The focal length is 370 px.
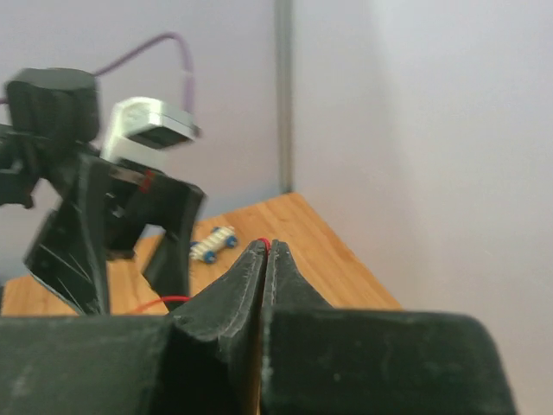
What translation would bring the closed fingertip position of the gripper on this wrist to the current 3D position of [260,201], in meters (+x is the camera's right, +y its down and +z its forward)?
(-0.039, -0.033, 0.890)

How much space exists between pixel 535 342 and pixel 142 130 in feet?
1.707

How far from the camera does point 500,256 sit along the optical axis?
1.556 feet

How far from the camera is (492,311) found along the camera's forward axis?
1.680ft

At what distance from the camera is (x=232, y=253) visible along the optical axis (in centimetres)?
83.7

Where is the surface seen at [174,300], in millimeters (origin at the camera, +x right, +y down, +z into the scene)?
(-91, 83, 332)

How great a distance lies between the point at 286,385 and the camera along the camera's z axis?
0.097 feet

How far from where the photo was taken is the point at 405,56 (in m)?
0.523

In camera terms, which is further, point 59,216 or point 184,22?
point 184,22

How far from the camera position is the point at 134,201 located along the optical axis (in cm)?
32.0

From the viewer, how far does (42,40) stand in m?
0.631

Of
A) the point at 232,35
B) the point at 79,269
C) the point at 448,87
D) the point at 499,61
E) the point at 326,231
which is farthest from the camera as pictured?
the point at 326,231

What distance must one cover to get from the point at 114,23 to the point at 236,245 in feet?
1.649

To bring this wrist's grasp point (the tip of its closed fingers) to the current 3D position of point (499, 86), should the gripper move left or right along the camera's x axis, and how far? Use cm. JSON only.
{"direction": "right", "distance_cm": 25.5}

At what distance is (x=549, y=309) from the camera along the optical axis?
43.2cm

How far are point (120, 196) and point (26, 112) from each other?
110 millimetres

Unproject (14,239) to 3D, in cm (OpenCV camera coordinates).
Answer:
(-56.8, 6.8, 80.0)

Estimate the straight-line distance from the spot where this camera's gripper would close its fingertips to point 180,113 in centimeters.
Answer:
19.8

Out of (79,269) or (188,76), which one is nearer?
(79,269)

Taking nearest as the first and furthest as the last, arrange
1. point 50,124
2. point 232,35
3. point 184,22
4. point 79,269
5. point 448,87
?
point 79,269 < point 50,124 < point 448,87 < point 184,22 < point 232,35

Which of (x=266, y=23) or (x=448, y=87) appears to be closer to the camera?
(x=448, y=87)

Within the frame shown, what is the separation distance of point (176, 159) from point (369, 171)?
0.442 metres

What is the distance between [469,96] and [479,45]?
5.8 centimetres

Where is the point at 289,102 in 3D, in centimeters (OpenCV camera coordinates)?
(3.0, -25.0, 88.2)

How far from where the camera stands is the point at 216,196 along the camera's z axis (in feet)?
3.169

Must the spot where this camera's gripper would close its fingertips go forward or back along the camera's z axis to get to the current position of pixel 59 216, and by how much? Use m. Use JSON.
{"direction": "forward", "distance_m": 0.120}

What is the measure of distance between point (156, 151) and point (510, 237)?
0.424 metres
